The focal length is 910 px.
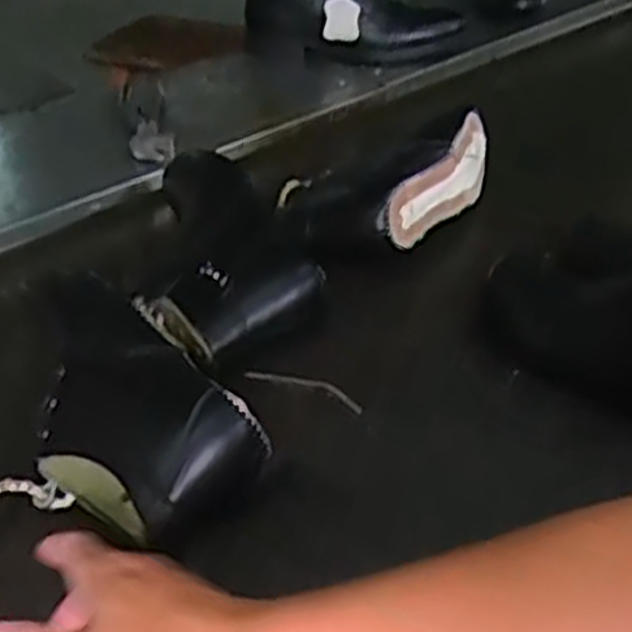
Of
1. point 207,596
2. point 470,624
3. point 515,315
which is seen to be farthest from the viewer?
point 515,315

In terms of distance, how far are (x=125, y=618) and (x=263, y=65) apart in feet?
2.703

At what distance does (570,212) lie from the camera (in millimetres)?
1441

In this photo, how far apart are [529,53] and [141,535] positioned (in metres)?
0.937

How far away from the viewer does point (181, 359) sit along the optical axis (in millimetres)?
618

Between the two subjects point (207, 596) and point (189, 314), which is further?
point (189, 314)

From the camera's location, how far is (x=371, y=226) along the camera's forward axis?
774 millimetres

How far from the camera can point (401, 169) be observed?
0.807 meters

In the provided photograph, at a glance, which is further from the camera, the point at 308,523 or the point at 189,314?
the point at 189,314

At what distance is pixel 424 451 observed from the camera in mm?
648

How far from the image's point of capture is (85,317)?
2.110ft

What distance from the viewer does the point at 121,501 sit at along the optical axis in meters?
0.564

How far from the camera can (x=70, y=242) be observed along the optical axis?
0.868m

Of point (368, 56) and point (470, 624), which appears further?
point (368, 56)

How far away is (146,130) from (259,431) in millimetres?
473

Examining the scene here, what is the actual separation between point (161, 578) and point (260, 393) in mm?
284

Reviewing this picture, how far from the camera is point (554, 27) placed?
4.126 ft

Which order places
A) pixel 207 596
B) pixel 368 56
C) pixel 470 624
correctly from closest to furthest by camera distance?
pixel 470 624 → pixel 207 596 → pixel 368 56

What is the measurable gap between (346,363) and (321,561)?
0.193 metres

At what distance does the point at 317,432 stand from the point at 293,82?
1.889ft

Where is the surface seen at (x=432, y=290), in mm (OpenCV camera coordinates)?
(97, -21, 753)

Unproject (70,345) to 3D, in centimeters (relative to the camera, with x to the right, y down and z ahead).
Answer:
(-17.1, 2.1, 64.5)

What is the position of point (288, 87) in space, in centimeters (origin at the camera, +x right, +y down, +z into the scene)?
(-3.3, -27.5, 110.5)
